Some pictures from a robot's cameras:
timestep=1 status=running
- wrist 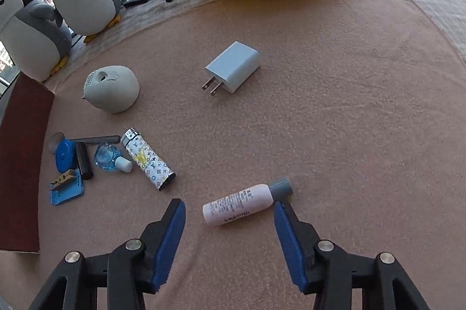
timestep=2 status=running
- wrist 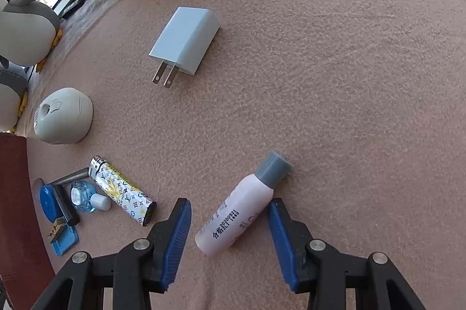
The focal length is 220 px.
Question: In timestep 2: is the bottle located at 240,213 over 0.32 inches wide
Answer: Yes

